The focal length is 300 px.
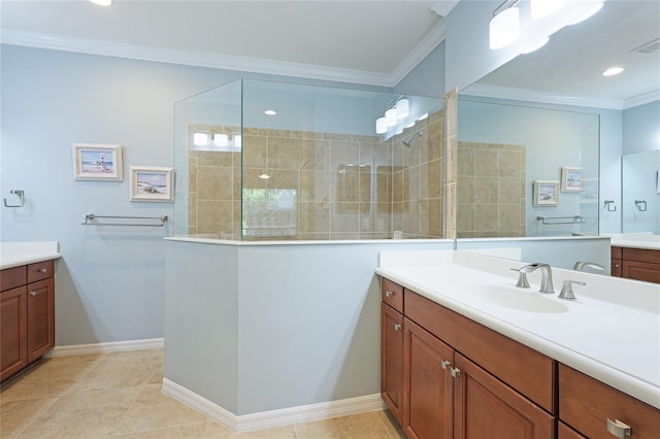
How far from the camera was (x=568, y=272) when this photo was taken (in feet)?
4.19

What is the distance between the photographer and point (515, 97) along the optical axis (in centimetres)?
161

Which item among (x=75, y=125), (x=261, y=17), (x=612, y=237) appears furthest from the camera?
(x=75, y=125)

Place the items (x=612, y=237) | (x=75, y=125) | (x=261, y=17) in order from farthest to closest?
(x=75, y=125) > (x=261, y=17) > (x=612, y=237)

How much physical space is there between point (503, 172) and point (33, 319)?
3.49 m

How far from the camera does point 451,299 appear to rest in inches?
46.3

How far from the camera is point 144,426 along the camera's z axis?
1713 millimetres

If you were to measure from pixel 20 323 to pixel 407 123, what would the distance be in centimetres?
331

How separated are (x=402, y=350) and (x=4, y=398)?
2.60m

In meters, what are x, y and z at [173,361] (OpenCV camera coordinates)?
(-1.06, 0.96, 2.02)

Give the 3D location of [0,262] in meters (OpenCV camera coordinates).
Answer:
(-2.24, 0.29, 2.02)

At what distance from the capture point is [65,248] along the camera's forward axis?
2578 millimetres

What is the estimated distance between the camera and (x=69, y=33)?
8.04ft

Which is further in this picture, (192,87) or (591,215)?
(192,87)

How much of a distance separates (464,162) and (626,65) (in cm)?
90

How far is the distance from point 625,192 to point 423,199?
135 cm

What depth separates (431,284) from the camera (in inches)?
55.7

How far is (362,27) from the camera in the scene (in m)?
2.29

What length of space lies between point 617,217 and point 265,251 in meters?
1.59

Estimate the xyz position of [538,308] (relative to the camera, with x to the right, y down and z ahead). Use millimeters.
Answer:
(861, 368, 1225)

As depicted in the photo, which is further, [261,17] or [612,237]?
[261,17]

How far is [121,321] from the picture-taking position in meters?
2.68

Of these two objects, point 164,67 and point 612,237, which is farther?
point 164,67
